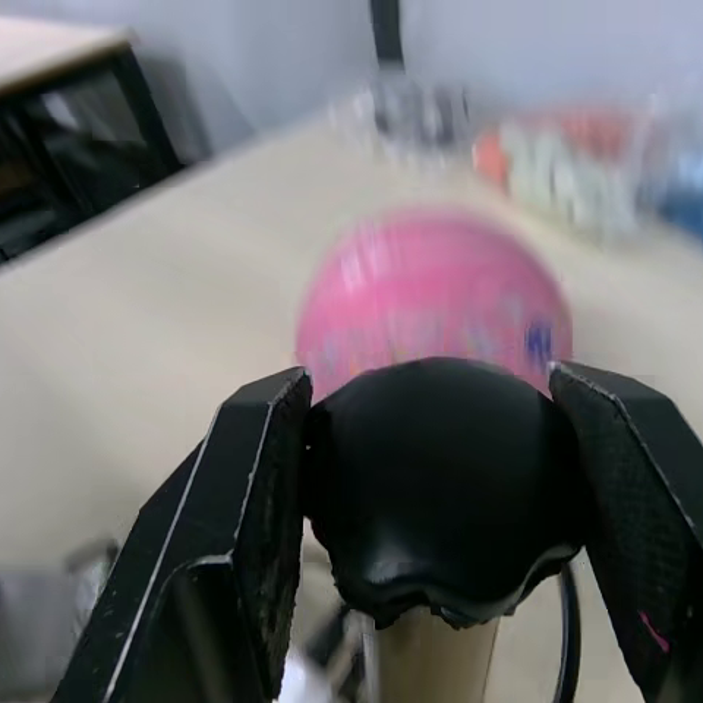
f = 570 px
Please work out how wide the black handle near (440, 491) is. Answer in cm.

4.0 cm

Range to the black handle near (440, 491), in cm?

7.5 cm

